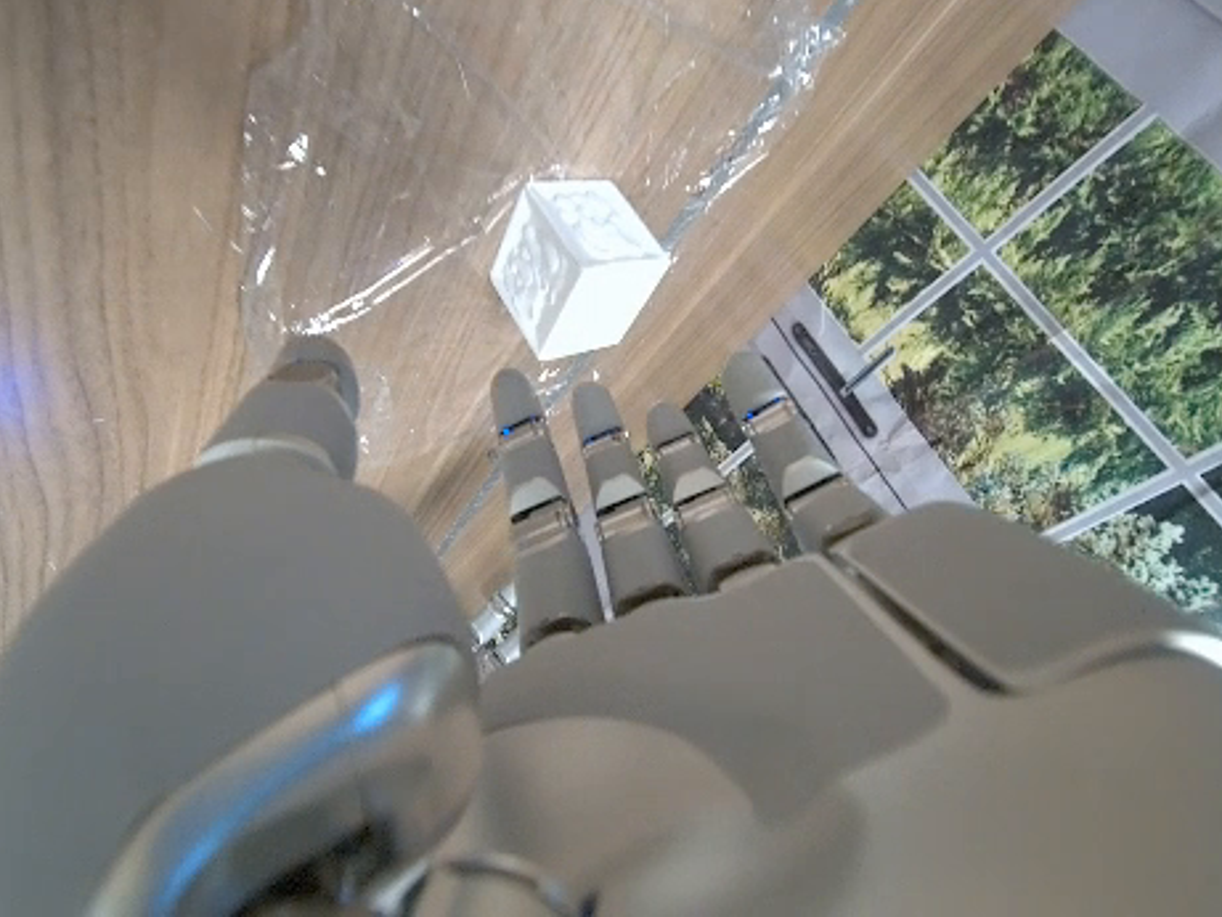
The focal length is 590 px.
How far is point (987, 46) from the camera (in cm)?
39.3
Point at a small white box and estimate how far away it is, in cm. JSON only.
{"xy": [579, 258], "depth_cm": 24.9}
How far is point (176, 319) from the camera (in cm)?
21.7
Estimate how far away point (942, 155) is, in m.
0.484
